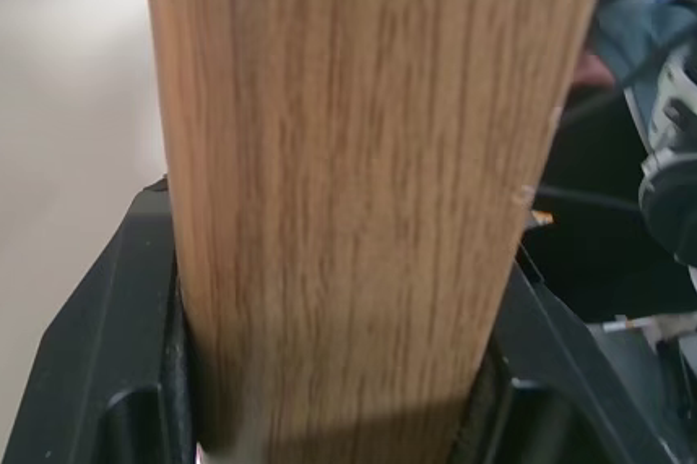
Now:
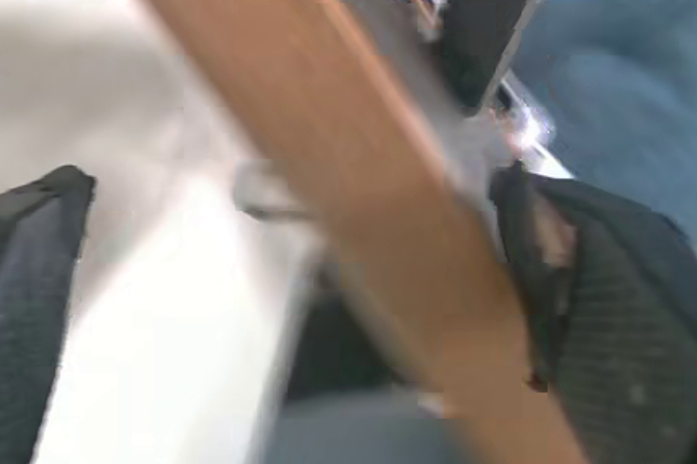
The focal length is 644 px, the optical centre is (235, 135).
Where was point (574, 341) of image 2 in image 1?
on the gripper
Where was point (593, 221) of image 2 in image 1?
on the gripper
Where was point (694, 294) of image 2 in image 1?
on the gripper
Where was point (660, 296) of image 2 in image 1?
on the gripper
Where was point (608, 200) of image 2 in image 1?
on the gripper
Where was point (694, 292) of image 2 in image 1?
on the gripper
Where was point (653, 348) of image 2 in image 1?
on the gripper
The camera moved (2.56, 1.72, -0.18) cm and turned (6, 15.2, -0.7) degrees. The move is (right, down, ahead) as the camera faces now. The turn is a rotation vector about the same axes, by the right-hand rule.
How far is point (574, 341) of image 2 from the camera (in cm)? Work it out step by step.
In image 1: it moves with the camera, so can't triangulate
Estimated depth ≈ 7.6 cm
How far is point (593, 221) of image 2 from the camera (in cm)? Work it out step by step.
In image 1: it moves with the camera, so can't triangulate
Estimated depth ≈ 7.7 cm
